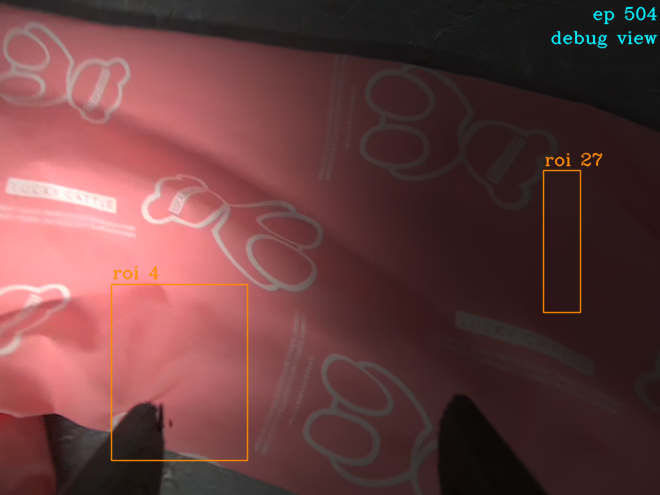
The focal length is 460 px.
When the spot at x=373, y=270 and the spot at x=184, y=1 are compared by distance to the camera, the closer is the spot at x=373, y=270.
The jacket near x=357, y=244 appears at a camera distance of 18 cm.
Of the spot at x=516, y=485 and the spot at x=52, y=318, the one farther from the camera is the spot at x=52, y=318.
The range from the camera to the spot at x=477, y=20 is 17 cm.
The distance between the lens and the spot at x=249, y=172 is 18 cm.
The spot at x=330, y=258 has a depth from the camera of 17 cm.
